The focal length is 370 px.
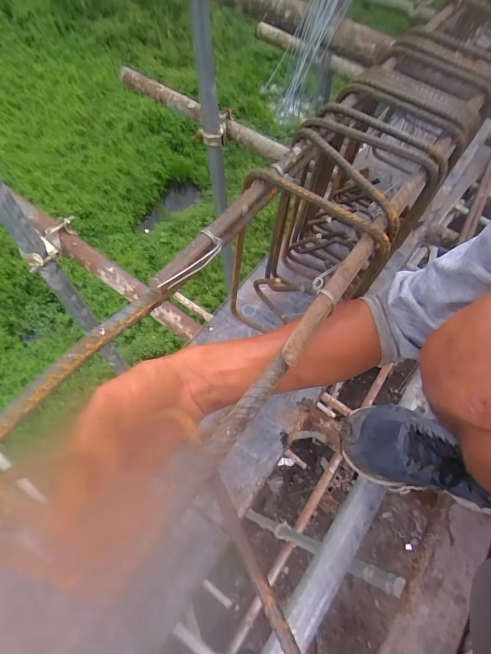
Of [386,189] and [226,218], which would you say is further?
[386,189]

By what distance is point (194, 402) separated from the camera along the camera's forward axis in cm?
30.6

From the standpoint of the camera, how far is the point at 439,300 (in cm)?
32.1

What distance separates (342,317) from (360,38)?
0.516 metres

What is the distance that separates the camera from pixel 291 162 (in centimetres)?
39.5

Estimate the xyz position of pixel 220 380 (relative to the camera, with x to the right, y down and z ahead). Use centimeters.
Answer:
(-2.2, 4.7, 32.0)

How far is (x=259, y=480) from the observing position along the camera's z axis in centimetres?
57.6

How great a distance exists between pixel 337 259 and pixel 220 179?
0.619 m

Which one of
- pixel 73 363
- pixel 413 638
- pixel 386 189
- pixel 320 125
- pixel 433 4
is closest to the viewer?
pixel 73 363

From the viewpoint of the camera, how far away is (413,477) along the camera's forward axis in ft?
1.722

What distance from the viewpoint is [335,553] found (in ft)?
1.760

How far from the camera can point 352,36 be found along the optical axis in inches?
23.75

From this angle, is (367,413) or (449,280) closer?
(449,280)

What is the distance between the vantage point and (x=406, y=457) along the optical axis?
0.530 metres

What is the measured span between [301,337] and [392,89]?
0.369 m

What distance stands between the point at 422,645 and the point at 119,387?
1.879 feet

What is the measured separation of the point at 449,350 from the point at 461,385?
24mm

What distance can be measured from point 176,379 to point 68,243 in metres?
0.670

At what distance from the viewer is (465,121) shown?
44.2cm

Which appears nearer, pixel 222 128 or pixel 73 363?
pixel 73 363

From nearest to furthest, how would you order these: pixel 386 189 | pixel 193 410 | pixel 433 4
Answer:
1. pixel 193 410
2. pixel 386 189
3. pixel 433 4

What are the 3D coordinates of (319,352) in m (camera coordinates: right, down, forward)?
(0.073, 0.025, 0.365)

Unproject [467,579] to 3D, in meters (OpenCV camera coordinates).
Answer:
(0.331, 0.377, 0.547)
